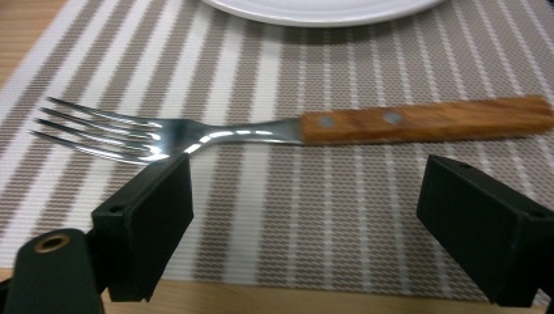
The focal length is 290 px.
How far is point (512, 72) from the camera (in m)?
0.137
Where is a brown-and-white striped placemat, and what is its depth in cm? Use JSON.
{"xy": [306, 224], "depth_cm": 10.6}
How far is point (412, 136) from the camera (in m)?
0.114
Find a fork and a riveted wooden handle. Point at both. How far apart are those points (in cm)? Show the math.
Fork: at (143, 140), depth ≈ 12.9 cm
Riveted wooden handle: at (516, 115), depth ≈ 10.9 cm
Difference in the image plane ≈ 15.4 cm
Depth difference = 12.9 − 10.9 = 2.0 cm
Total distance = √(difference in the image plane² + depth difference²) = √(15.4² + 2.0²) = 15.5 cm
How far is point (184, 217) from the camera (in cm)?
8.7
